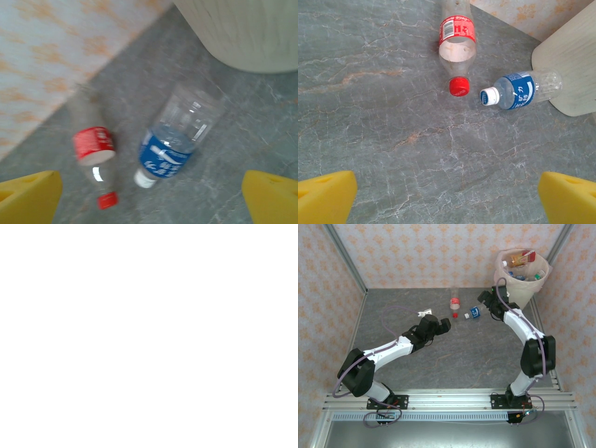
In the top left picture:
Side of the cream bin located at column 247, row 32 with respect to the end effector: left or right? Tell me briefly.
That's right.
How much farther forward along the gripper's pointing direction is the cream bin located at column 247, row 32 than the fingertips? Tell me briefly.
About 98 millimetres, forward only.
